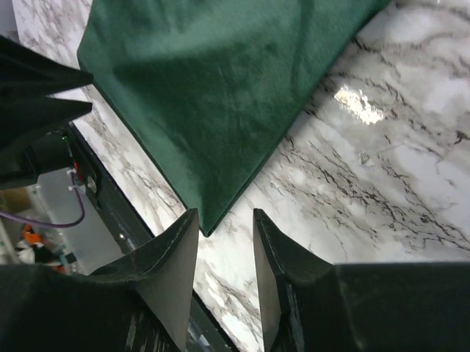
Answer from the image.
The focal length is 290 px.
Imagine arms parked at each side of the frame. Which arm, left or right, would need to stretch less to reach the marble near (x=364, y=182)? Right.
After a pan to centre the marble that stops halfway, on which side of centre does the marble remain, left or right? Right.
